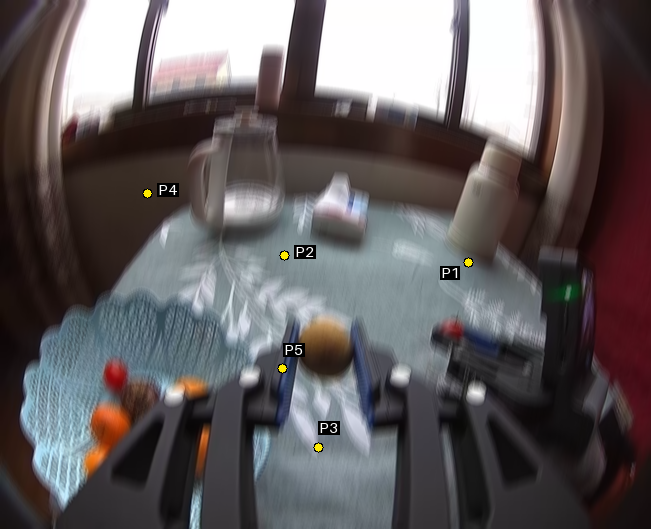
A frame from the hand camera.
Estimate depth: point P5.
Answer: The range from the camera to point P5 is 8.5 cm.
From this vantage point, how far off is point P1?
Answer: Point P1 sits 43.5 cm from the camera.
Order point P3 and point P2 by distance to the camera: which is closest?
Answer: Comparing point P3 and point P2, the smaller distance from the camera belongs to point P3.
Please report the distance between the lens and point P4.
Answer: The range from the camera to point P4 is 58.6 cm.
